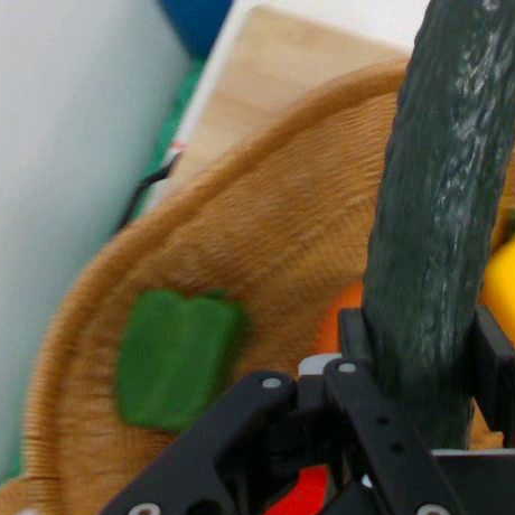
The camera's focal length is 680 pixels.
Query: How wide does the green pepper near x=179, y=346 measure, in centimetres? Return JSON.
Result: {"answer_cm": 5.9}
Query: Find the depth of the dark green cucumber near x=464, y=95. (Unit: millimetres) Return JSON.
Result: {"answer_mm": 163}
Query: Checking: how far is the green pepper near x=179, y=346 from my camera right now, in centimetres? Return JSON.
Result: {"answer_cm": 36.0}
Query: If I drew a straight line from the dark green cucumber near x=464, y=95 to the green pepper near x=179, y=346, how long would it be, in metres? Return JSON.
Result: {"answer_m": 0.238}
